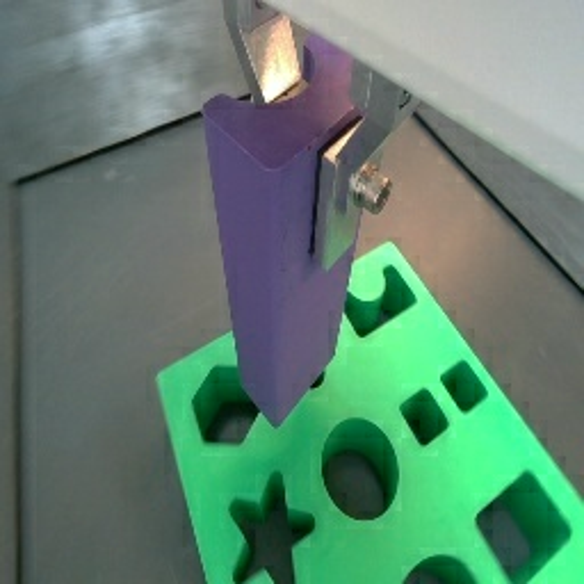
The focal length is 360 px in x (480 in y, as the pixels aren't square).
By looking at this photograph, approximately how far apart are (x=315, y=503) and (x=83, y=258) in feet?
1.097

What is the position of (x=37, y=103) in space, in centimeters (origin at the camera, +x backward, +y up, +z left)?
(-47.1, 19.0, 32.9)

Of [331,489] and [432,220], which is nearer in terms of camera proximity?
[331,489]

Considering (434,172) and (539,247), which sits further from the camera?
(434,172)

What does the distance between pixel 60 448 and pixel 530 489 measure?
370mm

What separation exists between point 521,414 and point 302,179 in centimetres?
29.8

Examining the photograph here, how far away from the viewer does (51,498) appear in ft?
0.944

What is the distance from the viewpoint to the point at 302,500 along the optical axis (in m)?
0.237

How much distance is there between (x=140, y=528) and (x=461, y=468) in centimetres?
24.1

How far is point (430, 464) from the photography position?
0.245 m

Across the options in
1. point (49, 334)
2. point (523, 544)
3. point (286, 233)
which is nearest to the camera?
point (286, 233)

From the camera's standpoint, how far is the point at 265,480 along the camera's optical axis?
0.243 meters

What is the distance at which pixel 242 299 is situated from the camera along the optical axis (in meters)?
0.166

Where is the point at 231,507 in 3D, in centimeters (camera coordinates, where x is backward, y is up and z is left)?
(-23.8, -10.7, 3.6)

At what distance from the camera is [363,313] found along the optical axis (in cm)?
32.2

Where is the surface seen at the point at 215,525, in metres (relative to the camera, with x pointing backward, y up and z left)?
(-0.231, -0.113, 0.045)

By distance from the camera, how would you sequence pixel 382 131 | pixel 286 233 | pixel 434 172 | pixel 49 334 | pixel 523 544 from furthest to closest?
1. pixel 434 172
2. pixel 49 334
3. pixel 523 544
4. pixel 286 233
5. pixel 382 131

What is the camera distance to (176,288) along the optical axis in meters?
0.385

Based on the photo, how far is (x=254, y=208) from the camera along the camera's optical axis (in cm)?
12.4

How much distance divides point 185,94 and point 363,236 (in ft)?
1.009

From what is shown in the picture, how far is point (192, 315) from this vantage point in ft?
1.209

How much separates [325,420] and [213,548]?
0.098 m
